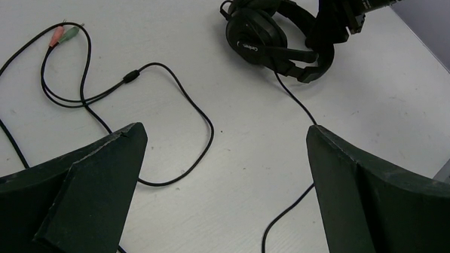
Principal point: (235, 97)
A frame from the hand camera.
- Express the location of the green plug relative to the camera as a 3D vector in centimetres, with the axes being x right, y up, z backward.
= (-21.0, 8.1, -37.5)
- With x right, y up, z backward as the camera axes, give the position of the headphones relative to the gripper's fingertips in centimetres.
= (3.3, 10.3, -26.9)
